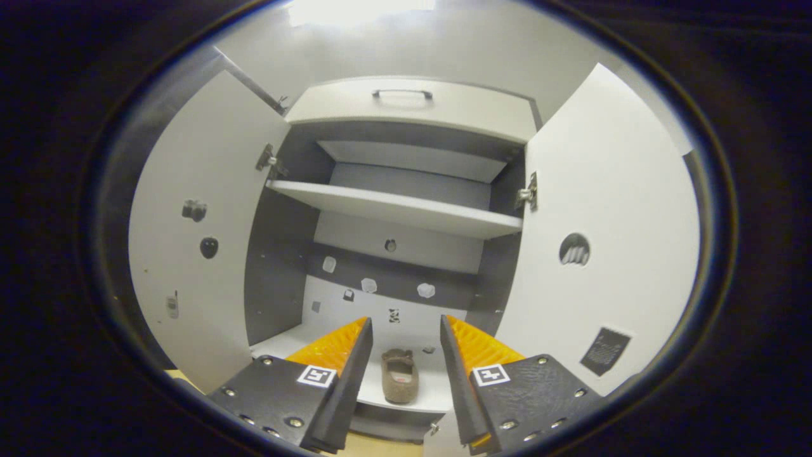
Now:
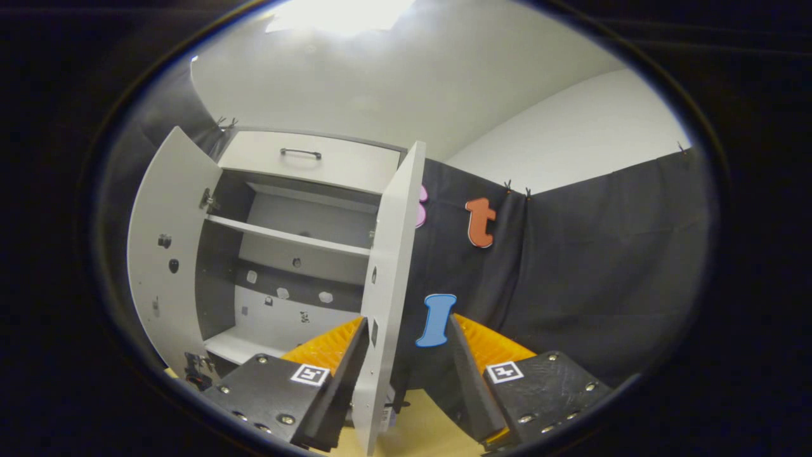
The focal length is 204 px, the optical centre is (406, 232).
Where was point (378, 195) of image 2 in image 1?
[520, 144]
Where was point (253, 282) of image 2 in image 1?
[330, 271]
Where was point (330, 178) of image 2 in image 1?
[449, 118]
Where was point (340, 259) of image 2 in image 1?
[448, 241]
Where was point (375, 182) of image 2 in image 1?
[514, 126]
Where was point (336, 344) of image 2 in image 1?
on the gripper
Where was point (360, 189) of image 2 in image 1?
[496, 133]
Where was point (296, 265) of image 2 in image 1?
[389, 249]
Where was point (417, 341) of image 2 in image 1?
hidden
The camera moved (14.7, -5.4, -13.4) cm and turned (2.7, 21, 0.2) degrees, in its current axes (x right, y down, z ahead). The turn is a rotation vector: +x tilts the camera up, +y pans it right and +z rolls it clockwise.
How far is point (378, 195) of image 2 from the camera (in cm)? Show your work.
Same point in image 1: (520, 144)
Lens distortion: too large to triangulate
Depth by eye ~ 47.7 cm
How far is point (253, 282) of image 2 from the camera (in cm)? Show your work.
Same point in image 1: (330, 271)
Lens distortion: too large to triangulate
Depth by eye ~ 57.2 cm
